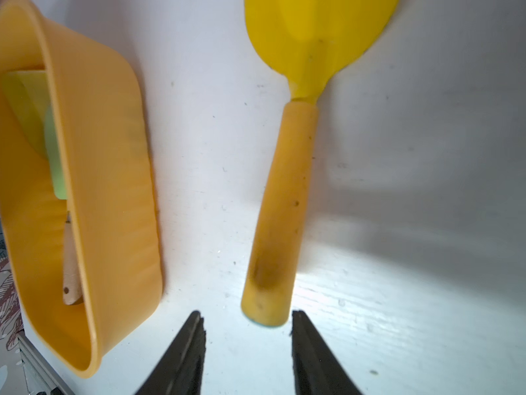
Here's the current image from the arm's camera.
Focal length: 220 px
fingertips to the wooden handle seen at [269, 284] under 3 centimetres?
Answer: Yes.
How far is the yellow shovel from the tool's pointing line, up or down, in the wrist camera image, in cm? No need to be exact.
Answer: 10 centimetres up.
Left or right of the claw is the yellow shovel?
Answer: Right.
